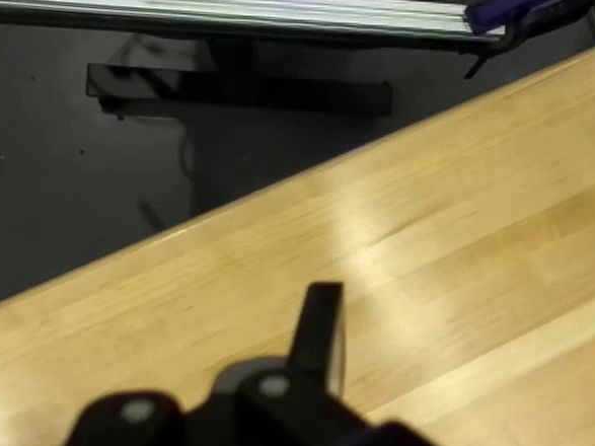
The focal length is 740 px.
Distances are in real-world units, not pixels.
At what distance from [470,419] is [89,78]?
1.200 m

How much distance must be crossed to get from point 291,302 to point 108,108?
115.8 cm

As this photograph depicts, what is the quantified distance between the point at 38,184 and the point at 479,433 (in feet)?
4.113

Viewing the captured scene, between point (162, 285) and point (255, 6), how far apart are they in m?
0.265

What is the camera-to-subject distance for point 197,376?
0.534 metres

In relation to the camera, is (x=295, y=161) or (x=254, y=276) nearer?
(x=254, y=276)

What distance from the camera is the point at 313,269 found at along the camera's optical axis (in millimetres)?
541

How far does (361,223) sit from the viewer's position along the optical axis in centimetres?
54.4

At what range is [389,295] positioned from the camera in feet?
1.771

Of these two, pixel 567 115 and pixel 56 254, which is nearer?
pixel 567 115

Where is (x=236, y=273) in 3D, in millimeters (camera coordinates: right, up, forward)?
(-42, -36, 540)

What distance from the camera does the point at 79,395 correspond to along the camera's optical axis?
0.532 metres

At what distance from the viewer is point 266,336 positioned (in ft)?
1.760

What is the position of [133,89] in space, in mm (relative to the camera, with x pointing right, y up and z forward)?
(-318, 263, 1542)

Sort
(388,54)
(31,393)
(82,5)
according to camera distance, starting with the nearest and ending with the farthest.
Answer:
(31,393), (82,5), (388,54)

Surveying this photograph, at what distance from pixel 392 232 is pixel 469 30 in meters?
0.225

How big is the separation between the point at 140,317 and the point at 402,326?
7.24 inches

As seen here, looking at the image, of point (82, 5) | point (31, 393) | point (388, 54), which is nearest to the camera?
point (31, 393)

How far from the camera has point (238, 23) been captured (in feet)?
2.177

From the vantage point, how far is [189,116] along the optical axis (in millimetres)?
1604

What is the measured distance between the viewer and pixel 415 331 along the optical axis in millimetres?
538

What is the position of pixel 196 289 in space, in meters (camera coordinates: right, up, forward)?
(-0.069, -0.047, 0.539)

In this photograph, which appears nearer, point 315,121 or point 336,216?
point 336,216
